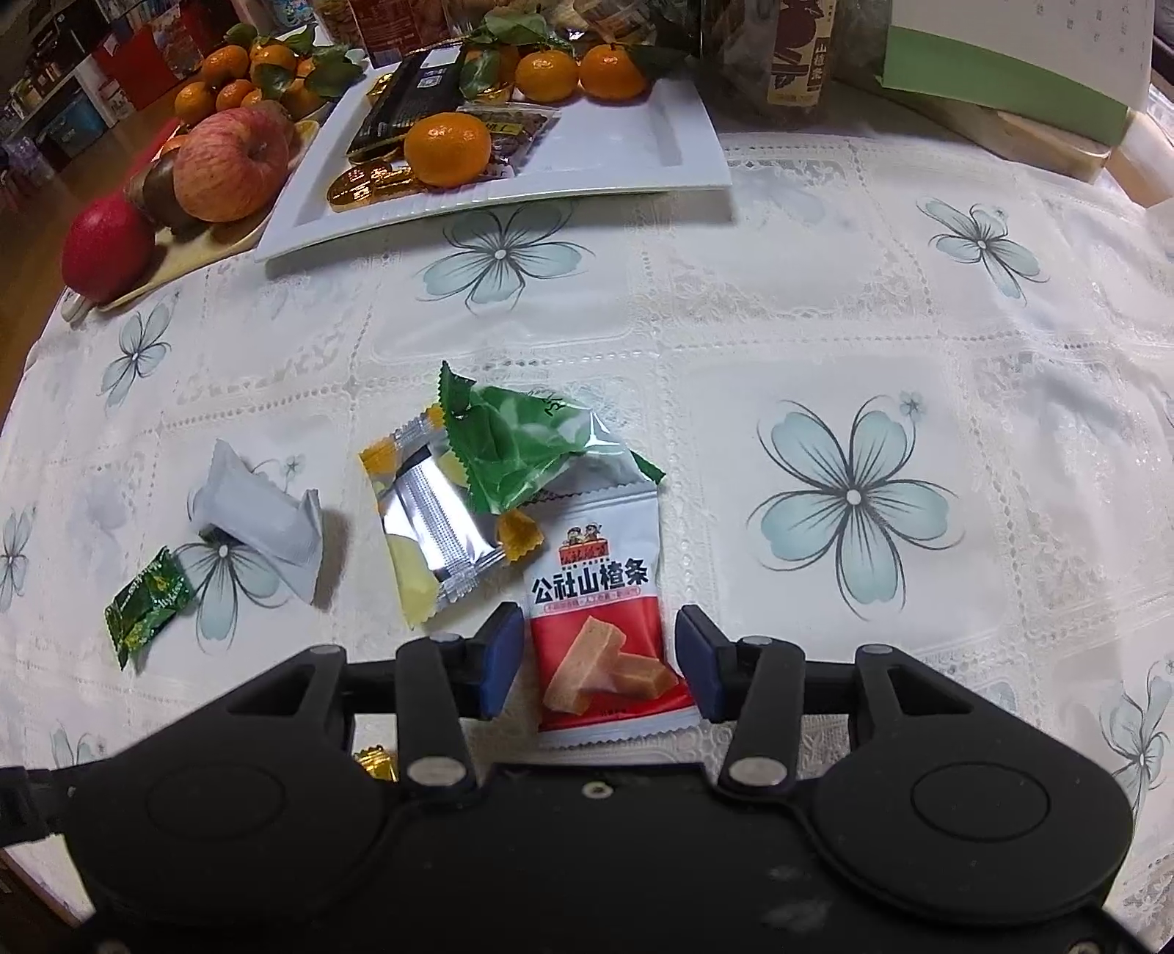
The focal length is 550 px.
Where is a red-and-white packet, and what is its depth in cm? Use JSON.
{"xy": [609, 684], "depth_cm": 15.3}
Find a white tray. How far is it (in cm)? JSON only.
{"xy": [658, 144], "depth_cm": 24.9}
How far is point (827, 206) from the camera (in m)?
0.232
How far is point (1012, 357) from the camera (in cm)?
19.3
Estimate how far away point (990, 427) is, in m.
0.183
